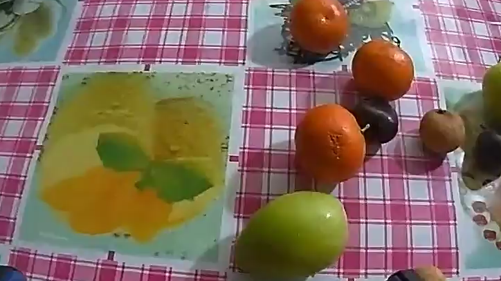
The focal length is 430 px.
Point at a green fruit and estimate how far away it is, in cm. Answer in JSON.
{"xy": [296, 237], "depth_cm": 17.3}
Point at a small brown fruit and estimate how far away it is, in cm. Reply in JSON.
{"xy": [442, 128], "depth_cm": 20.0}
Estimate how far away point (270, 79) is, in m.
0.249
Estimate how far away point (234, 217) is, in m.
0.213
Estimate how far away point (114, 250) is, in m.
0.212
